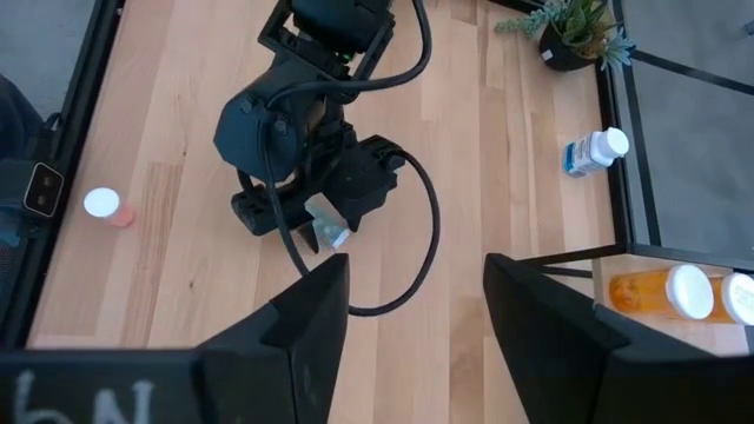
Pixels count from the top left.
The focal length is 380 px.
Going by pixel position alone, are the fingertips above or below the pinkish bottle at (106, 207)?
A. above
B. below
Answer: B
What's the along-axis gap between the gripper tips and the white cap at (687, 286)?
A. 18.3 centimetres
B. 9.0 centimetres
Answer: A
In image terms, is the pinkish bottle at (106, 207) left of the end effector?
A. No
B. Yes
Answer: B
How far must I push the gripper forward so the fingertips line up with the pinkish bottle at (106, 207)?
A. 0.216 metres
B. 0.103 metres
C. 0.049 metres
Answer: A
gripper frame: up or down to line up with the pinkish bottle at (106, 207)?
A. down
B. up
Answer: A
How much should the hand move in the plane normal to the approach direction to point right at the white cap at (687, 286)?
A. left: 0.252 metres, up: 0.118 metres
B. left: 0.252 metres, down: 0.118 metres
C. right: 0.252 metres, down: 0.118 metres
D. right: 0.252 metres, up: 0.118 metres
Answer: C
